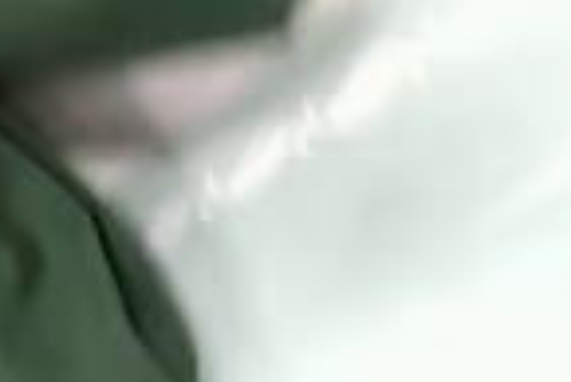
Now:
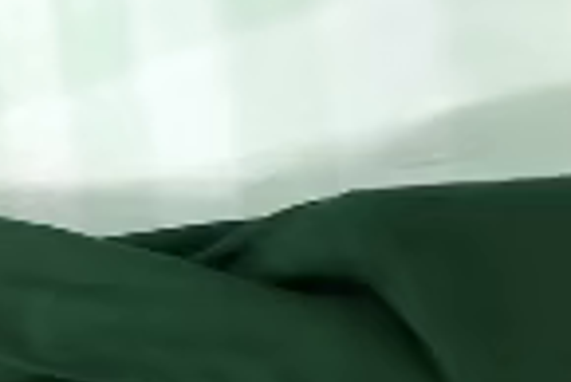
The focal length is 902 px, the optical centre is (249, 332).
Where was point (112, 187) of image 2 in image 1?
out of view
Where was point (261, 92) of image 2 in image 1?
out of view
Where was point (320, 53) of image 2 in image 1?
out of view
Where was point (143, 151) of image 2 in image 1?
out of view
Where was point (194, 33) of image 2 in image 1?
out of view
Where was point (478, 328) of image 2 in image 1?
out of view
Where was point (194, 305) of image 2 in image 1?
out of view
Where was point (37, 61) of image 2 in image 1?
out of view
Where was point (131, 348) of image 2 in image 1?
out of view
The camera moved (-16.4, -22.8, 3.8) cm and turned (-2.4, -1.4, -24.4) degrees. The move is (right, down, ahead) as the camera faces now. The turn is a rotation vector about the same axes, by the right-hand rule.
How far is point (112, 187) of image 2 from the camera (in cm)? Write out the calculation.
Match in image 1: out of view, so can't triangulate
Estimated depth: about 35.7 cm
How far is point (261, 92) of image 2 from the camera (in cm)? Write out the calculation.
Match in image 1: out of view, so can't triangulate
Estimated depth: about 30.9 cm
